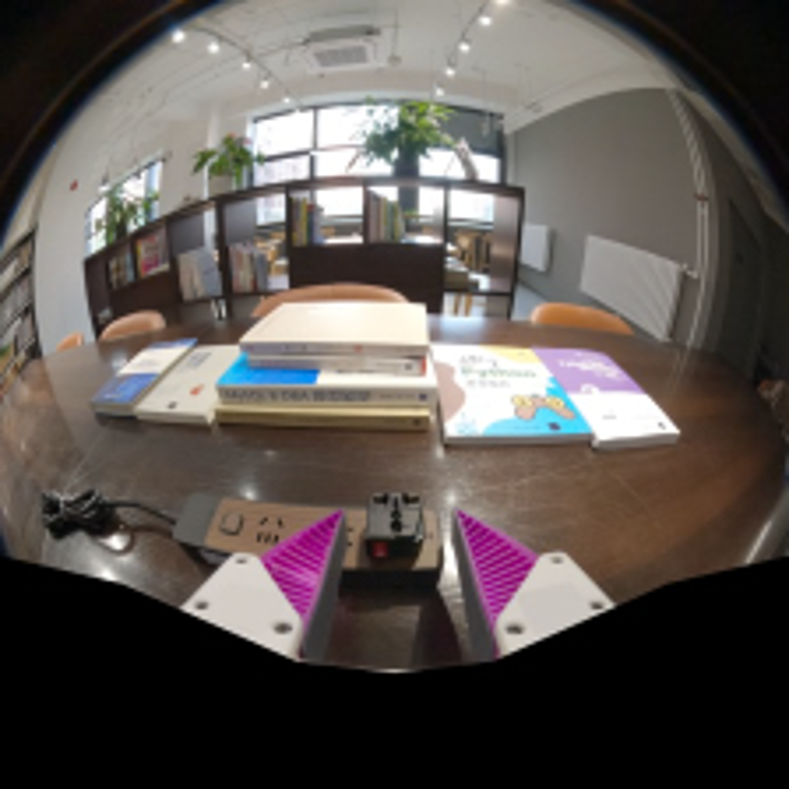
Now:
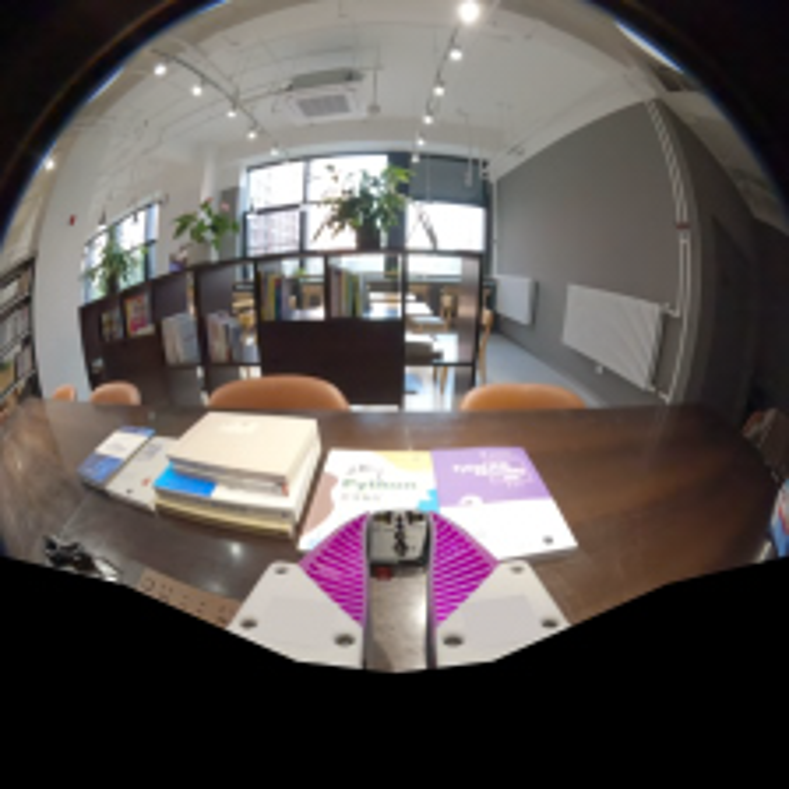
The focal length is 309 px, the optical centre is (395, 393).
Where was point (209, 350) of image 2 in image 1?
[232, 280]
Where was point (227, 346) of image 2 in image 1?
[252, 275]
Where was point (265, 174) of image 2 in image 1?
[269, 126]
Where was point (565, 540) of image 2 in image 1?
[671, 428]
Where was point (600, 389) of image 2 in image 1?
hidden
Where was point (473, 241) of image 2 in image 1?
hidden
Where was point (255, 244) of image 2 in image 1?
hidden
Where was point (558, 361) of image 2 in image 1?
hidden
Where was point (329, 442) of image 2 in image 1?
hidden
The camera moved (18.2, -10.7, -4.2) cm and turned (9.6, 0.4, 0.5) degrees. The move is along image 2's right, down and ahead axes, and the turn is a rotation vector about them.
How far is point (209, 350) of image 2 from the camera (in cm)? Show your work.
Match in image 1: (232, 280)
Lens distortion: too large to triangulate
Depth ~ 159.0 cm
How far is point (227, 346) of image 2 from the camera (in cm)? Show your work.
Match in image 1: (252, 275)
Lens distortion: too large to triangulate
Depth ~ 159.7 cm
